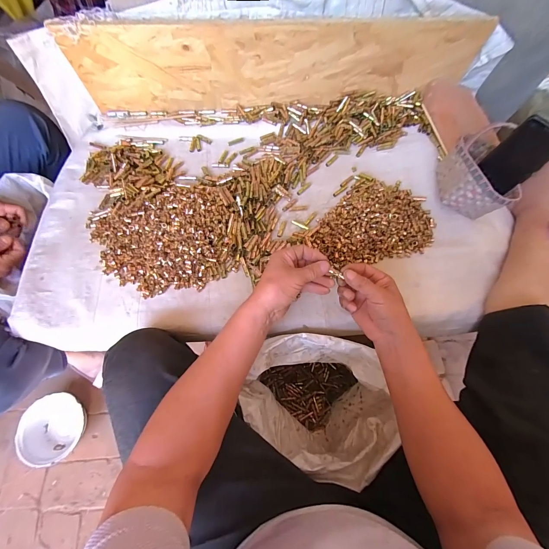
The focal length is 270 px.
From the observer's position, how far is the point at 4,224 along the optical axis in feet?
1.957

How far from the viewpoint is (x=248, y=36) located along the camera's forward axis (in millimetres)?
558

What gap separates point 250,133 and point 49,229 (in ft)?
1.648

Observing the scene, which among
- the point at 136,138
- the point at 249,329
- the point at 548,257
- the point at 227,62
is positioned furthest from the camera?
the point at 136,138

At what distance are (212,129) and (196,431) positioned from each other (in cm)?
67.3

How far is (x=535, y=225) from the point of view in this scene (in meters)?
0.526

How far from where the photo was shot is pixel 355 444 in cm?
55.0

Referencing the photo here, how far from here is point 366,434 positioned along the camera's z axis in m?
0.532

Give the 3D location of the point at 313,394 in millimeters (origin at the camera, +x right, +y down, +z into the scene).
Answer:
(106, 327, 739)

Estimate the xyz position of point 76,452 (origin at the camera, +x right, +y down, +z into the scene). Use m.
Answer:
(-0.541, 0.487, 0.743)

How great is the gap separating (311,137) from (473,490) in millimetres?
704

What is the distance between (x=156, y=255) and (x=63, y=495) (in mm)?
750

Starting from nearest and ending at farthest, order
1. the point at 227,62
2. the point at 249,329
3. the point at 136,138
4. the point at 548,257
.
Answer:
the point at 249,329
the point at 548,257
the point at 227,62
the point at 136,138

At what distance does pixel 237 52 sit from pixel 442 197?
0.528 metres

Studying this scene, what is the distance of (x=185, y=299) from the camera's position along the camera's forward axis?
508 mm

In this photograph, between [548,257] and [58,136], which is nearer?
[548,257]

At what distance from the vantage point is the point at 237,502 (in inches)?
15.01

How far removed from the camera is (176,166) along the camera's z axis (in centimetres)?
65.6

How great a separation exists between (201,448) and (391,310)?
309 mm

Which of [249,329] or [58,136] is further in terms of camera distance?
[58,136]

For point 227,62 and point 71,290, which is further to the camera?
point 227,62

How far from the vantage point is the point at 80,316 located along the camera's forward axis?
49.5 cm

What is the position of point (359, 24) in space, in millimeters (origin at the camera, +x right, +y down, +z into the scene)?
(172, -505, 550)
